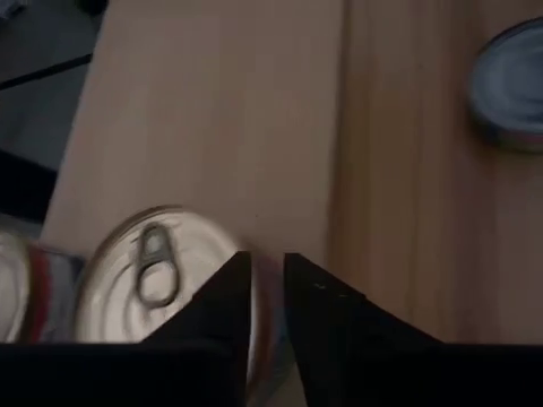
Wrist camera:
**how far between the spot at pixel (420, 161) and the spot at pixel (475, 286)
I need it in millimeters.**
I'd say 99mm.

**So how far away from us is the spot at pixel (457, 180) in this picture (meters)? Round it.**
0.28m or so.

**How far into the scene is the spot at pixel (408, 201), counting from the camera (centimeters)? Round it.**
Approximately 29cm.

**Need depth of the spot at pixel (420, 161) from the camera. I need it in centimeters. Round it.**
I'd say 29cm.

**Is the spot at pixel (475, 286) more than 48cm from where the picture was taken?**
no

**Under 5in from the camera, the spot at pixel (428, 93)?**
no

